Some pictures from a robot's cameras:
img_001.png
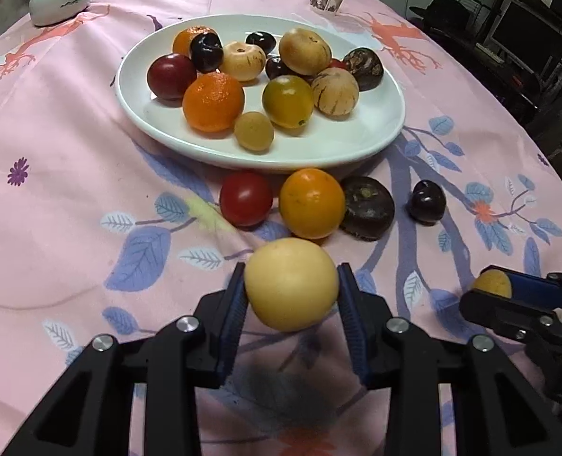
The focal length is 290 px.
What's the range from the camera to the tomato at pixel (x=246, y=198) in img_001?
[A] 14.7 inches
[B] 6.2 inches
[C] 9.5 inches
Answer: [B]
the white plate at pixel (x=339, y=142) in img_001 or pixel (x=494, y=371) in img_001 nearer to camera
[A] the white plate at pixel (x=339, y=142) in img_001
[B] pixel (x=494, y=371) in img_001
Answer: [B]
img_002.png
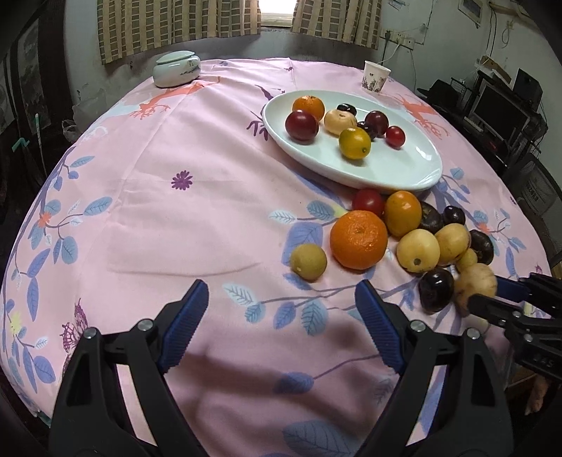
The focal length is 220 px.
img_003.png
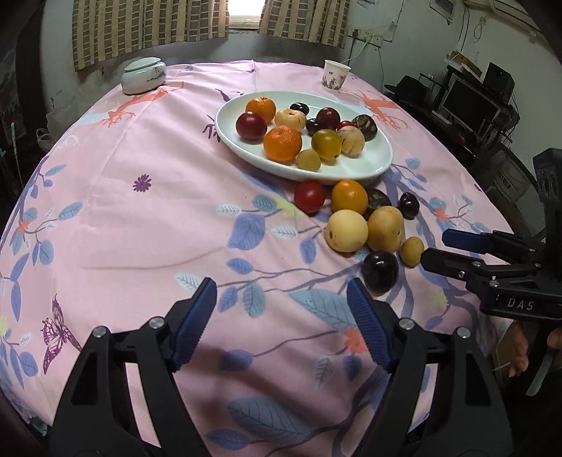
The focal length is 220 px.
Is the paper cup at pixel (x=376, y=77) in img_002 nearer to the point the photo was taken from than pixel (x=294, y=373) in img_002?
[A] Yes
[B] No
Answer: [B]
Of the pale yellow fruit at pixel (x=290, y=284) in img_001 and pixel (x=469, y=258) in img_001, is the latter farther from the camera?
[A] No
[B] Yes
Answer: [B]
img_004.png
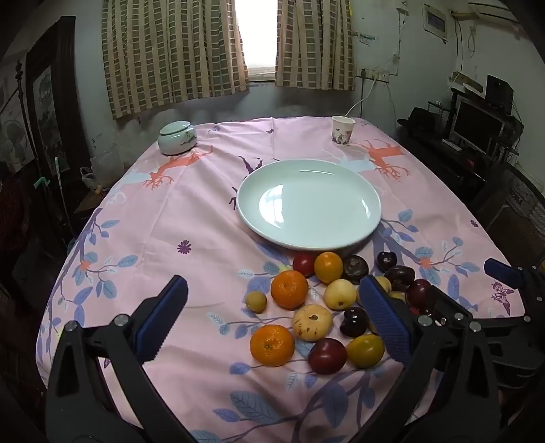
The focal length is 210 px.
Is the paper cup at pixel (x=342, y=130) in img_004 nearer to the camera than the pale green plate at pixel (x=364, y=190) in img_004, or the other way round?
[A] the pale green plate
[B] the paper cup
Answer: [A]
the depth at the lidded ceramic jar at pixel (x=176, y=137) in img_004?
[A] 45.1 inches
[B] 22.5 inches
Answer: [B]
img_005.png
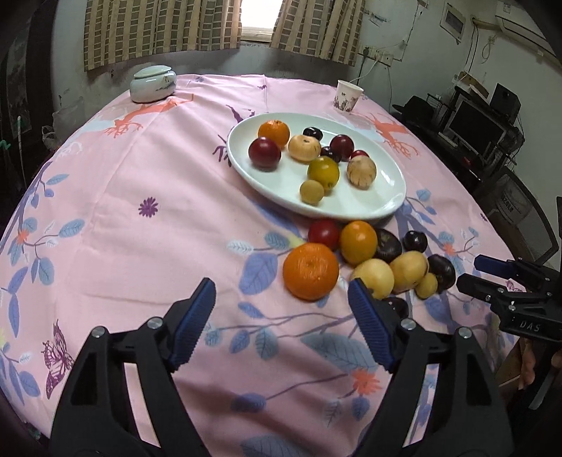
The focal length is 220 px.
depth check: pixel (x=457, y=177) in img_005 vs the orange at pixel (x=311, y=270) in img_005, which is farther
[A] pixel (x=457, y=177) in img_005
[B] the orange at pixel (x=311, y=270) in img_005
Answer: [A]
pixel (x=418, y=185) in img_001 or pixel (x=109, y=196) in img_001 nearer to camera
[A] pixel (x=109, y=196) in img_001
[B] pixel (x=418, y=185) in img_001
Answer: [A]
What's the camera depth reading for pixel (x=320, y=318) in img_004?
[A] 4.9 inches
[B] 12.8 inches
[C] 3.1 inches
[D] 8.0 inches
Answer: [D]
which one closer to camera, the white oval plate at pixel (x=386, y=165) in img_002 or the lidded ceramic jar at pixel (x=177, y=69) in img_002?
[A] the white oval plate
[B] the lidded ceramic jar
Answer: [A]
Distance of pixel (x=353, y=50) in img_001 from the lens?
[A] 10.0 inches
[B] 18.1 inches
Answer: [A]
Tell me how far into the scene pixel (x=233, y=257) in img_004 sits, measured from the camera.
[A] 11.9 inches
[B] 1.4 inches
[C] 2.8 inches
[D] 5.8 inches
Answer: [A]
